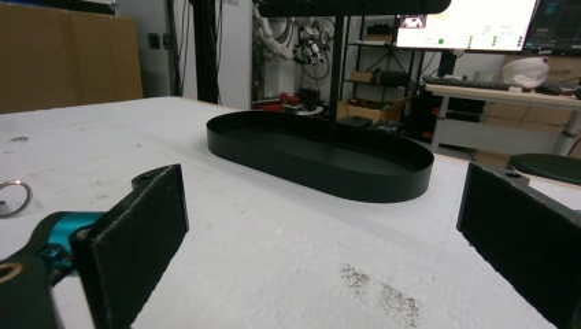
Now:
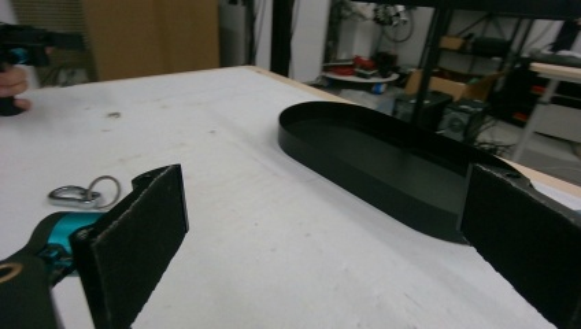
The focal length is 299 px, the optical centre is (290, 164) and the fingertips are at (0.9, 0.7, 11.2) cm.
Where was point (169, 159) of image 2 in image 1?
[90, 170]
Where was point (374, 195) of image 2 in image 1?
[304, 175]
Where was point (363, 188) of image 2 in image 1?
[293, 170]
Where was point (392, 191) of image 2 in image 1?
[318, 166]
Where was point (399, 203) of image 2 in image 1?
[325, 176]
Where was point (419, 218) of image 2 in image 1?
[345, 187]
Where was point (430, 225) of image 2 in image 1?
[355, 191]
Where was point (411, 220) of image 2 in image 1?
[338, 190]
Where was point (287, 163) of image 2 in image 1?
[218, 163]
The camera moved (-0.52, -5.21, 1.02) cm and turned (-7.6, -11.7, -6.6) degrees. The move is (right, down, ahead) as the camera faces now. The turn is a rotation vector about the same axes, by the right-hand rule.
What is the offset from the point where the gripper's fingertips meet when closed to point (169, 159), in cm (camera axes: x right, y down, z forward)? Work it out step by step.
Match in image 1: (90, 170)
Lens distortion: small
With the camera's turn undone = (90, 170) rotated by (7.6, 11.7, 6.6) degrees = (170, 114)
Shift in y = 114 − 159 = -45 px
Pixels from centre = 114 − 164 = -50 px
Depth = (focal length × move down − pixels from centre × move ahead) ÷ shift = (299 × (-5.21) − (-50) × 1.02) ÷ (-45) = (-1557.79 − (-51)) ÷ (-45) = -1506.79 ÷ (-45) = 33.5 cm
Right of the camera = (x − centre x) × depth ÷ focal length = (169 − 290) × 33.5 ÷ 299 = -13.6 cm
Down from the camera = (y − centre y) × depth ÷ focal length = (159 − 164) × 33.5 ÷ 299 = -0.6 cm
Offset = (right, down, depth) − fingertips = (-13.6, -0.6, 33.5) − (0.9, 0.7, 11.2) = (-14.5, -1.3, 22.3) cm
Between the fingers? no
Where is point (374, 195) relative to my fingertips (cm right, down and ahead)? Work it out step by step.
Match in image 1: (304, 175)
Lens distortion: small
With the camera's turn undone = (304, 175) rotated by (7.6, 11.7, 6.6) degrees = (368, 140)
Shift in y = 140 − 195 = -55 px
Pixels from centre = 140 − 164 = -24 px
Depth = (focal length × move down − pixels from centre × move ahead) ÷ shift = (299 × (-5.21) − (-24) × 1.02) ÷ (-55) = (-1557.79 − (-24.48)) ÷ (-55) = -1533.31 ÷ (-55) = 27.9 cm
Right of the camera = (x − centre x) × depth ÷ focal length = (374 − 290) × 27.9 ÷ 299 = 7.8 cm
Down from the camera = (y − centre y) × depth ÷ focal length = (195 − 164) × 27.9 ÷ 299 = 2.9 cm
Offset = (right, down, depth) − fingertips = (7.8, 2.9, 27.9) − (0.9, 0.7, 11.2) = (6.9, 2.2, 16.7) cm
Between the fingers? no
